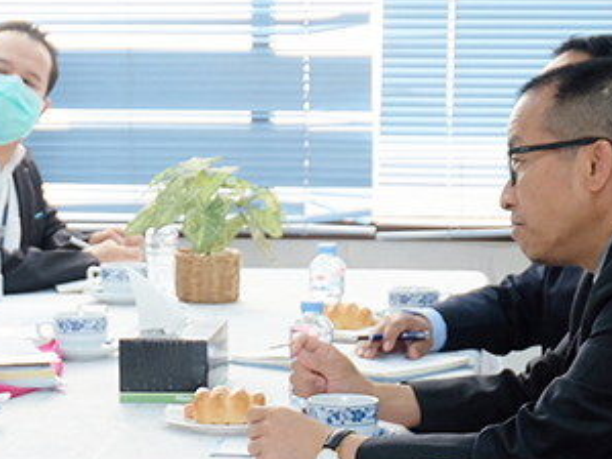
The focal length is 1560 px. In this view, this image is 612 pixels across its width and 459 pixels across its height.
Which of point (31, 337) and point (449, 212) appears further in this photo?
point (449, 212)

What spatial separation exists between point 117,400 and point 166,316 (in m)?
0.25

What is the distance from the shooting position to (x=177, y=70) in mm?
4785

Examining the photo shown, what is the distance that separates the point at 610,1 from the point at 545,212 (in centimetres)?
239

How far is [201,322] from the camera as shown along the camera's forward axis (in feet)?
8.95

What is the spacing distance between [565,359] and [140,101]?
2429 mm

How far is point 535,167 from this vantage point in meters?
2.45

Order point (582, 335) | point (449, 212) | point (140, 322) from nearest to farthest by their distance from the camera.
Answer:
point (582, 335) → point (140, 322) → point (449, 212)

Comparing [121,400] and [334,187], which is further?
[334,187]

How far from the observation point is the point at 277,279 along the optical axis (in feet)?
12.9

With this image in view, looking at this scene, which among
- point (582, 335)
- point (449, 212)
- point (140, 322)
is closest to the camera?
point (582, 335)

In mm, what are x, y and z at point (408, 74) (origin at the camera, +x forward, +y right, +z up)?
(4754, 301, 459)

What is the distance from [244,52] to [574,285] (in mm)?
1760

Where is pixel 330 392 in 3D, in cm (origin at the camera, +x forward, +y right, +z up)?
(243, 4, -25)

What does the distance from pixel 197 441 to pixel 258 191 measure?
4.17ft

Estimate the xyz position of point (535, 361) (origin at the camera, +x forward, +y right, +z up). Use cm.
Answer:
(275, 39, -23)

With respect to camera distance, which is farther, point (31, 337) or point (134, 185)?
point (134, 185)

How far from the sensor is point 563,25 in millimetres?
4721

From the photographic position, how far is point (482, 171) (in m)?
4.75

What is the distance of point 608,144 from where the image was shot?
7.95ft

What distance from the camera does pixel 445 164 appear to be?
4762 millimetres

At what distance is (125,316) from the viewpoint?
339 centimetres

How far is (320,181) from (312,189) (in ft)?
0.12
